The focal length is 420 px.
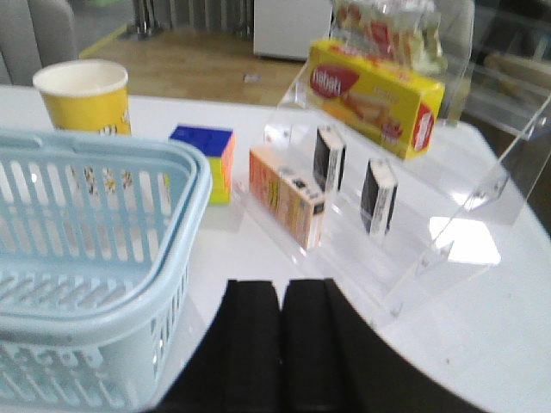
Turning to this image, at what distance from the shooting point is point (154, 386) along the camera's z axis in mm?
379

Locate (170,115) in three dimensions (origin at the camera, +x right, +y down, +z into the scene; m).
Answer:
(-0.211, -0.166, 0.873)

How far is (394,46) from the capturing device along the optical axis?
49.3cm

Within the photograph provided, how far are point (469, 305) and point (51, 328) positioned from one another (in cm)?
45.4

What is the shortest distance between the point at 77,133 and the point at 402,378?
0.423 metres

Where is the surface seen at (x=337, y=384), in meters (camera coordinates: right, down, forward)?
(0.012, 0.034, 0.077)

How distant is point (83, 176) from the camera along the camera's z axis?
43.5 centimetres

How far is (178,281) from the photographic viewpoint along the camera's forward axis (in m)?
0.297

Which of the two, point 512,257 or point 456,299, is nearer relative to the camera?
point 456,299

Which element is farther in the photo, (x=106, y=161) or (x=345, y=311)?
(x=106, y=161)

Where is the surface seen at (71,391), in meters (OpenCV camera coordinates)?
(-0.165, 0.160, 0.349)

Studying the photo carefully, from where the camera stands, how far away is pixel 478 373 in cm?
44.1

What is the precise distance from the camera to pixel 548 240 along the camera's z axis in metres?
0.616

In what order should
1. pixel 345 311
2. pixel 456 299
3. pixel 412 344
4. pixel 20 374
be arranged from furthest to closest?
pixel 456 299, pixel 412 344, pixel 20 374, pixel 345 311

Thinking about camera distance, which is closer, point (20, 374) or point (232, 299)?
point (232, 299)

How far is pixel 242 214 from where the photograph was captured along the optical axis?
0.626 meters

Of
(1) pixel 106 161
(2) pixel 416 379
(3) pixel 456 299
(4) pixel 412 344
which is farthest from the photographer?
(3) pixel 456 299

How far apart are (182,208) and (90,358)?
125 millimetres

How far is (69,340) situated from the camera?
248 mm

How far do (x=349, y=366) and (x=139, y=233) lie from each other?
1.459 feet

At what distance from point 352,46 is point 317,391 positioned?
531mm

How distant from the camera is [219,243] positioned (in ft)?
1.882

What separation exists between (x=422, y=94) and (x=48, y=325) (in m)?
0.383
